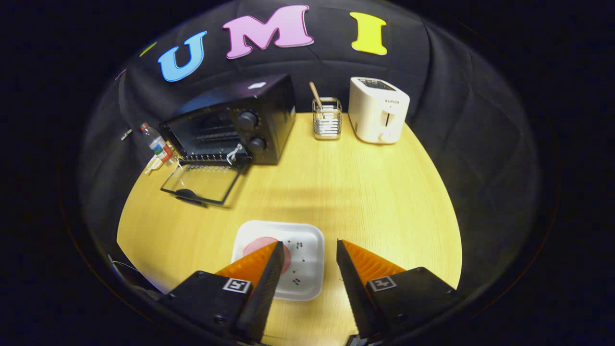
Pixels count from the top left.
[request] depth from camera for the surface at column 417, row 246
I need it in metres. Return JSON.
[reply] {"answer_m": 0.258}
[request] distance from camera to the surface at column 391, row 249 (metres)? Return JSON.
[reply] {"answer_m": 0.263}
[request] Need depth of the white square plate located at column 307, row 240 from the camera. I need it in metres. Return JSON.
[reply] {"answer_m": 0.289}
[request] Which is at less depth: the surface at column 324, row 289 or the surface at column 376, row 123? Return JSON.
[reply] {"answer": "surface at column 324, row 289"}
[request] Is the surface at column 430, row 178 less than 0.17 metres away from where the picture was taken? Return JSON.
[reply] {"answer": false}
